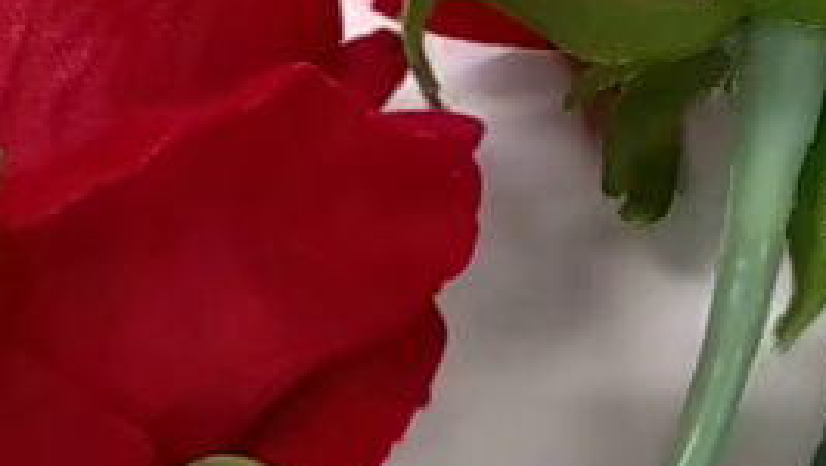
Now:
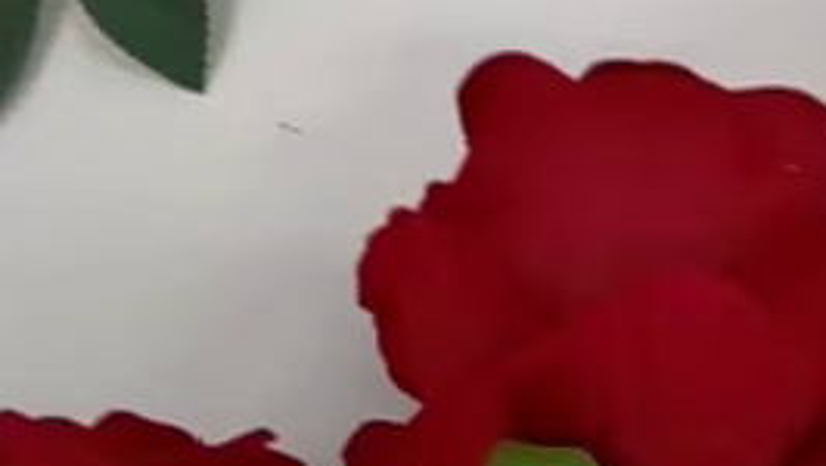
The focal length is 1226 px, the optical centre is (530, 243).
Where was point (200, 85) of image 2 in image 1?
out of view
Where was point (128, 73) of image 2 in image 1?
out of view
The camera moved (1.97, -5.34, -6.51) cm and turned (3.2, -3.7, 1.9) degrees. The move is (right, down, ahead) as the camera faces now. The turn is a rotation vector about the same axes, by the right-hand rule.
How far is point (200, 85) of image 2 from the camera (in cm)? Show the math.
Match in image 1: out of view, so can't triangulate
Depth by eye ≈ 25.0 cm
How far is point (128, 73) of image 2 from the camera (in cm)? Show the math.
Match in image 1: out of view, so can't triangulate
Depth by eye ≈ 25.6 cm
